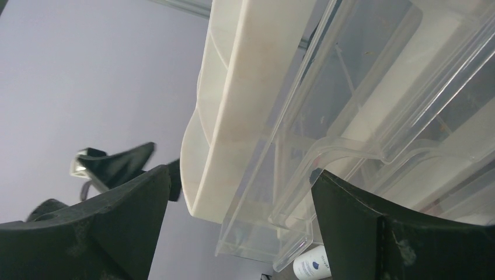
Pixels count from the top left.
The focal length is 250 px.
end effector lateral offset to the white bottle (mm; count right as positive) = +102
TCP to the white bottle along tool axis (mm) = 15
